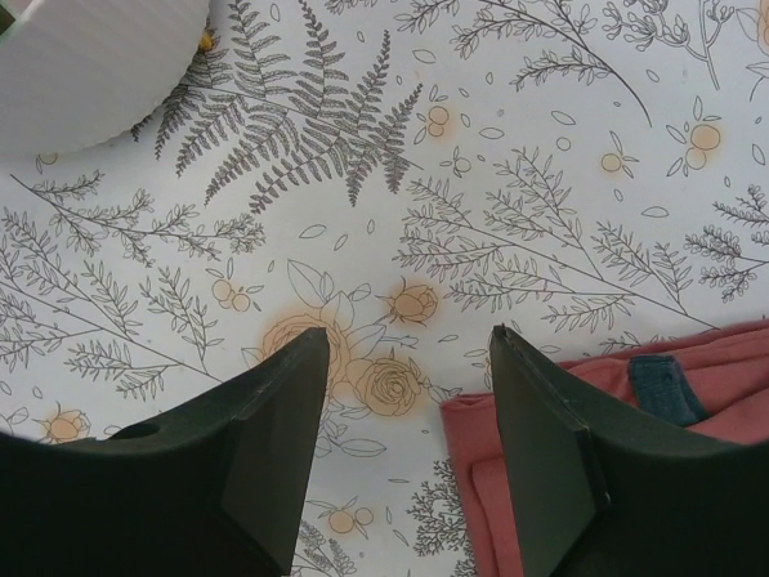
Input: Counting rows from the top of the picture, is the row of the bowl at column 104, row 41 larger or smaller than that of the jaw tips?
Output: smaller
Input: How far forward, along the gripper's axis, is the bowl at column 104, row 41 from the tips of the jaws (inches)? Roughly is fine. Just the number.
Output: 3
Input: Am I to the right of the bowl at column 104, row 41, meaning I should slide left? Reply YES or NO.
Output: YES
